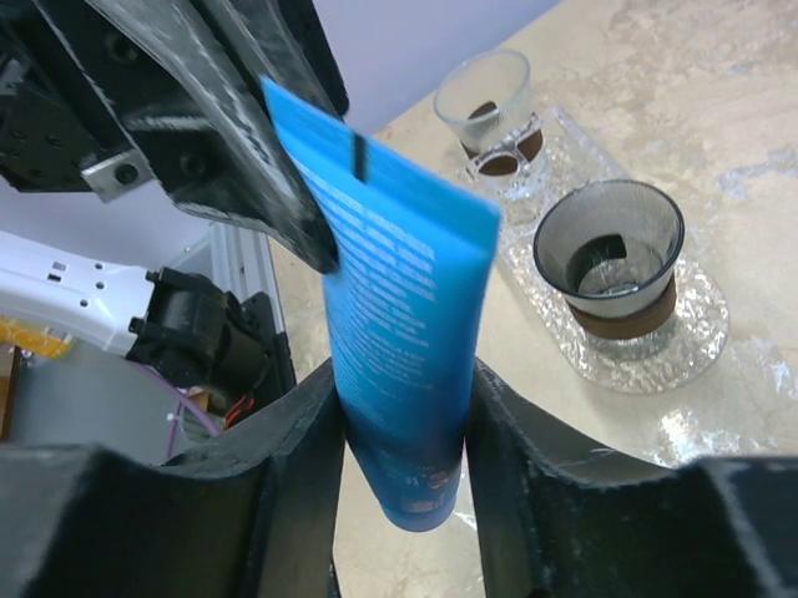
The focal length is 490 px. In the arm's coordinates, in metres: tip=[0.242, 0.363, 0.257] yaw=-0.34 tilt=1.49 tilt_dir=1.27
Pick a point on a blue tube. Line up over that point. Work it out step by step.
Blue tube: at (417, 237)
Going straight down, the gripper lands at: (404, 365)
Error right in the picture ≈ 0.041 m
Error up in the picture ≈ -0.027 m (measured parallel to the ground, though from here the point appears above the landing spot)
Picture right, in the arm's axes = (cos(yaw), sin(yaw)) = (cos(-0.34), sin(-0.34)) = (0.943, -0.333)
Picture up, in the arm's axes = (-sin(yaw), cos(yaw)) = (0.333, 0.943)
Move = error right * picture right + error up * picture up = 0.041 * (0.943, -0.333) + (-0.027) * (0.333, 0.943) = (0.030, -0.039) m
Target = tip + move = (0.242, 0.363) + (0.030, -0.039) = (0.272, 0.324) m
Distance to move = sqrt(0.030^2 + (-0.039)^2) = 0.049 m
Already lined up (within 0.02 m)? 0.049 >= 0.02, so no
